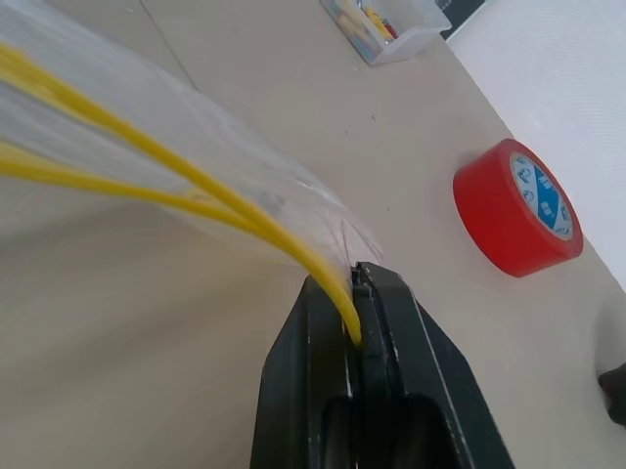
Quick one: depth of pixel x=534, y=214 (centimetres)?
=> 29.4 centimetres
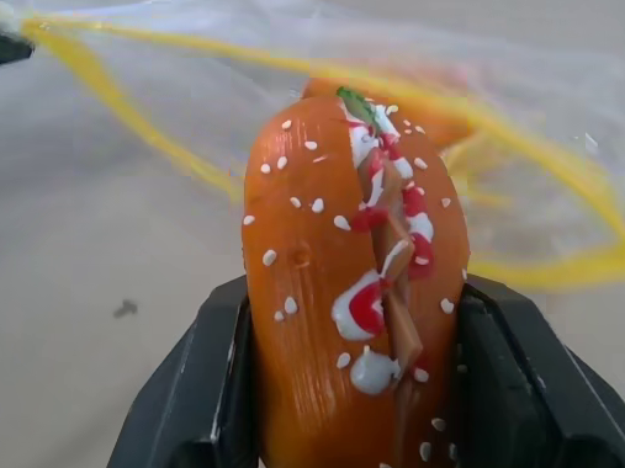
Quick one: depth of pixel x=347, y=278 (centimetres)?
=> 6.5 centimetres
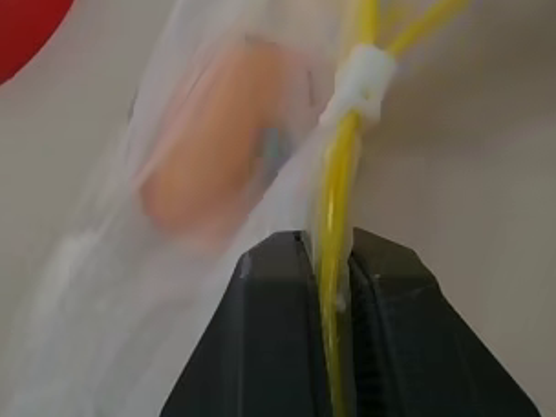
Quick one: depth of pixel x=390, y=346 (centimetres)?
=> 7.0 centimetres
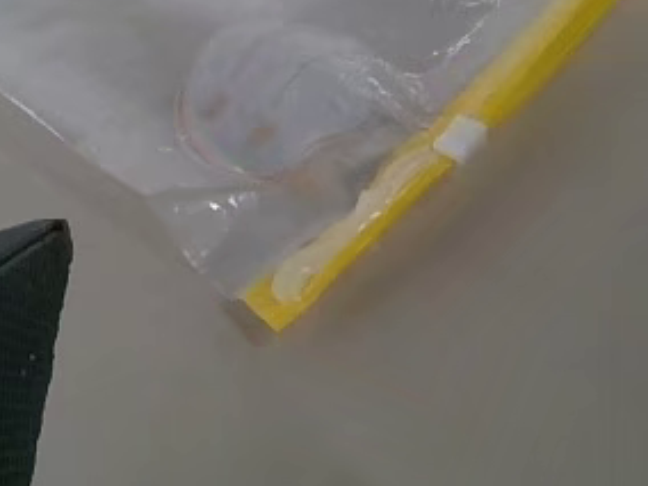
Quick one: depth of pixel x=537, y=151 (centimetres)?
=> 19.0 centimetres
